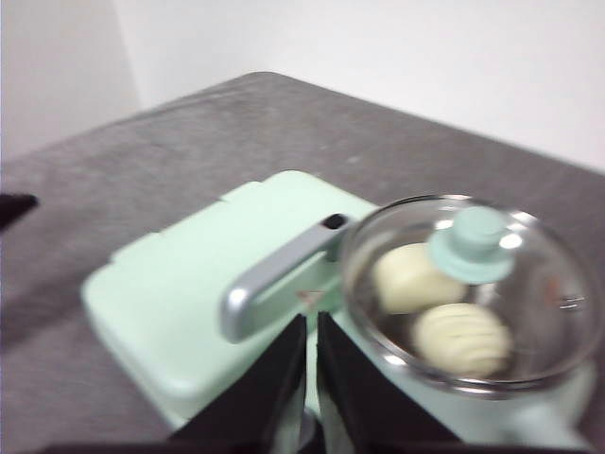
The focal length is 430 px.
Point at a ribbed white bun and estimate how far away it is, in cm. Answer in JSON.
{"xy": [463, 339], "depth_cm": 26.2}
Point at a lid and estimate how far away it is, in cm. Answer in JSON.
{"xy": [529, 313], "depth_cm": 28.8}
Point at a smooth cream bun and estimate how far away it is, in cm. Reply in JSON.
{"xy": [408, 278], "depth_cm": 30.3}
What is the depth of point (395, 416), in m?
0.072
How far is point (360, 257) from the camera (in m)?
0.309
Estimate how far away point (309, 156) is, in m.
0.682
